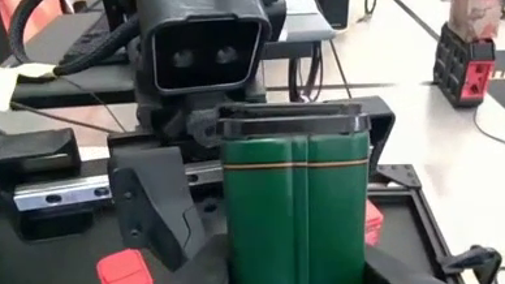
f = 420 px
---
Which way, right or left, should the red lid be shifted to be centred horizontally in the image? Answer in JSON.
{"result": "right"}
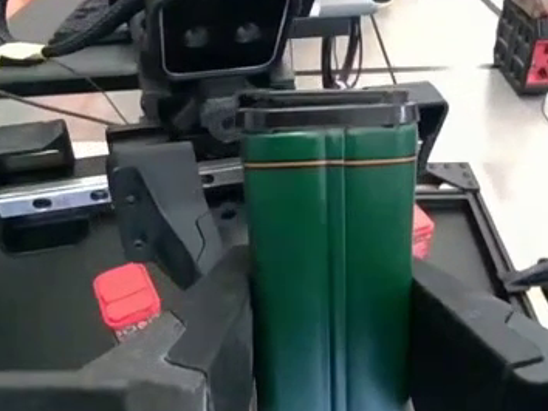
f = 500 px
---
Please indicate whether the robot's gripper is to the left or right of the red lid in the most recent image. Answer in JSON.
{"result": "right"}
